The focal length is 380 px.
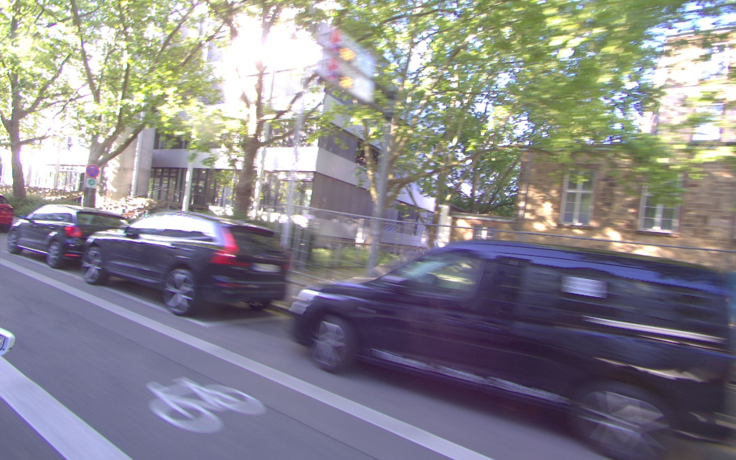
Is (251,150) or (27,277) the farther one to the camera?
(251,150)

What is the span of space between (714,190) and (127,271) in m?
23.3

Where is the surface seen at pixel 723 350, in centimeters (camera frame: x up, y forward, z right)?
(-89, 315, 295)

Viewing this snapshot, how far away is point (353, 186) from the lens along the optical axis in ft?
102

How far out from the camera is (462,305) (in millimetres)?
3908

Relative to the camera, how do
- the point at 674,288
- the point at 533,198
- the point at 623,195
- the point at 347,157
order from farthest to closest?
the point at 347,157
the point at 533,198
the point at 623,195
the point at 674,288

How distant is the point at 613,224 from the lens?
19.6m

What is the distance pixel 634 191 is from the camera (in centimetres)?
1584

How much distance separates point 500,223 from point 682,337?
20053 mm

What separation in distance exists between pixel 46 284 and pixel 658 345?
9.17 meters

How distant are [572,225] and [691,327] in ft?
63.2

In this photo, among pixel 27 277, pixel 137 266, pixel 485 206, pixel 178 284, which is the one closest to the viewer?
pixel 178 284

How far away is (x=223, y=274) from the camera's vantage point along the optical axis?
5791 millimetres

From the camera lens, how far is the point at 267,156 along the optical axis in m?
29.2

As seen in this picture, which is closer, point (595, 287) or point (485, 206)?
point (595, 287)

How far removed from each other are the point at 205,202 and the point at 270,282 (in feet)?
96.4

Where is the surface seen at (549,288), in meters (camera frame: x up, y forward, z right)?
(-0.45, 3.65, 1.74)

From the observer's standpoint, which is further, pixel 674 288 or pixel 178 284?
pixel 178 284

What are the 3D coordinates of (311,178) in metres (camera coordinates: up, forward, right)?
(4.21, 27.01, -4.14)

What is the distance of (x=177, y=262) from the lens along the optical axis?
6120 millimetres

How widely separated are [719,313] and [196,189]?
119 ft

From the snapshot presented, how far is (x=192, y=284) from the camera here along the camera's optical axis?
5.89 metres

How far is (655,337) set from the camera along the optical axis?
10.8ft
